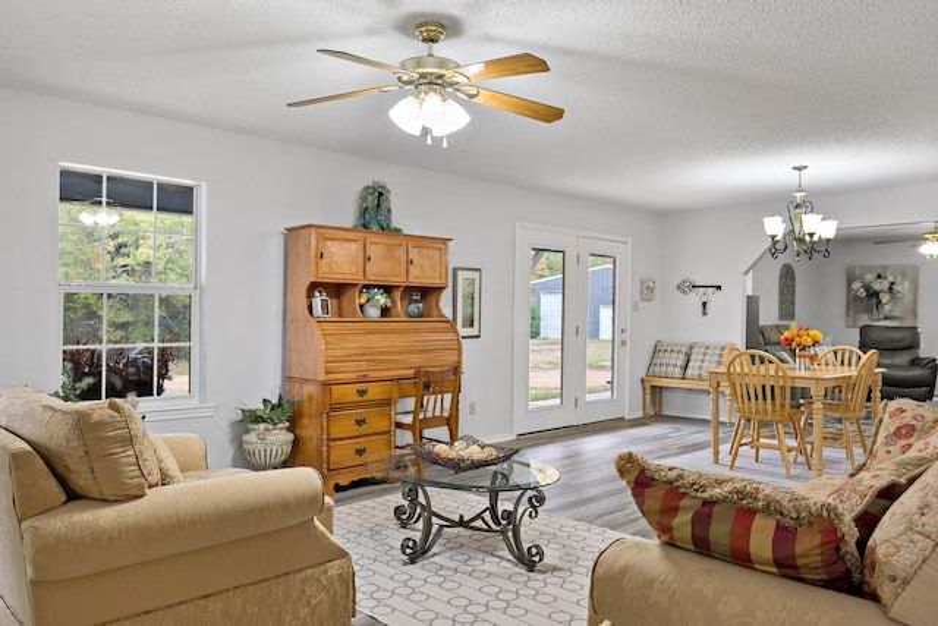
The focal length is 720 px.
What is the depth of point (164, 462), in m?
2.547
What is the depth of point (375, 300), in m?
5.238
